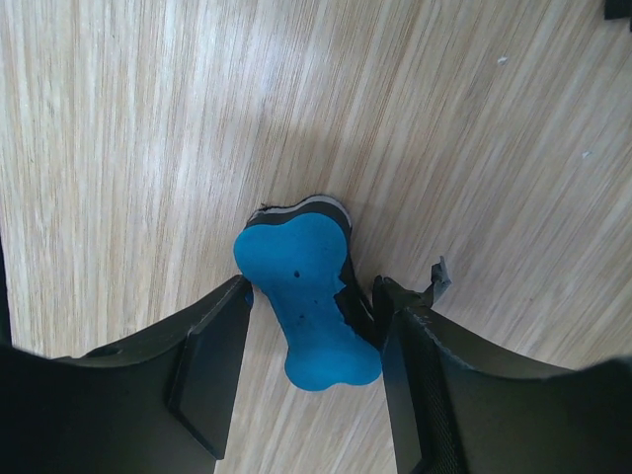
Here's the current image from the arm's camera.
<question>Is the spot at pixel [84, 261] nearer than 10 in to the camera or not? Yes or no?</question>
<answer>Yes.</answer>
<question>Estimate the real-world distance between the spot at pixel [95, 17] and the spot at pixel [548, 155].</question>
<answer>~5.9 in.</answer>
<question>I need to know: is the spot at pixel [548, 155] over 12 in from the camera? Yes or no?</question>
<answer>No.</answer>
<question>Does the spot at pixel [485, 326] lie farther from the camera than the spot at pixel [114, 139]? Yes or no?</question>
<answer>Yes.</answer>
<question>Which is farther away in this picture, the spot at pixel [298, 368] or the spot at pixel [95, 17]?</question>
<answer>The spot at pixel [298, 368].</answer>
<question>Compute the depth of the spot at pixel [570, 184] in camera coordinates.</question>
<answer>~5.1 in.</answer>
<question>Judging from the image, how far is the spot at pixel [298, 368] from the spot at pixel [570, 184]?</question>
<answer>~4.6 in.</answer>
